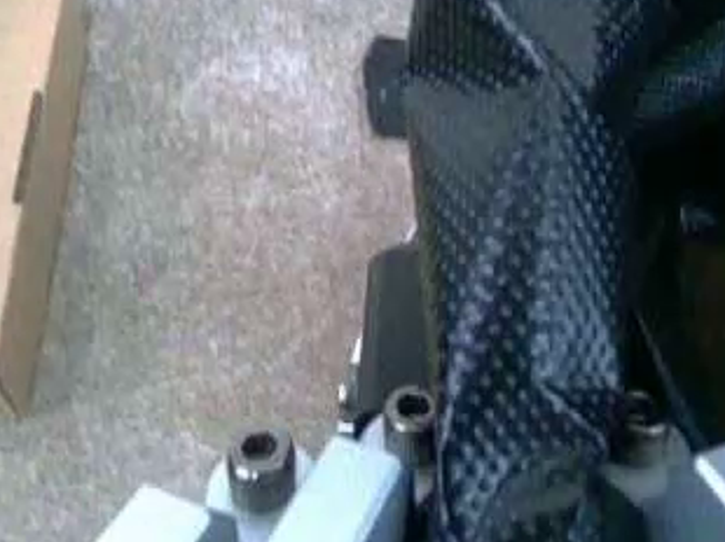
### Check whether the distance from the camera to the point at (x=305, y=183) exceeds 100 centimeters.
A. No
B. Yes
A

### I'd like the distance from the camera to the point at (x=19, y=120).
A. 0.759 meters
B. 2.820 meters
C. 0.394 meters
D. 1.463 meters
C

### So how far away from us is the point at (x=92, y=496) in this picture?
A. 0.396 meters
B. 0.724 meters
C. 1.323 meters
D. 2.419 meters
A

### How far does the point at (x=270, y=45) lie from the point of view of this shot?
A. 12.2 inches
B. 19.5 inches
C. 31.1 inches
B

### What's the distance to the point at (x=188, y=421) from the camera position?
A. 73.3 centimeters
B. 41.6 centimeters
B

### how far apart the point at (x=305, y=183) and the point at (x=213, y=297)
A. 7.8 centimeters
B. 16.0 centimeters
A

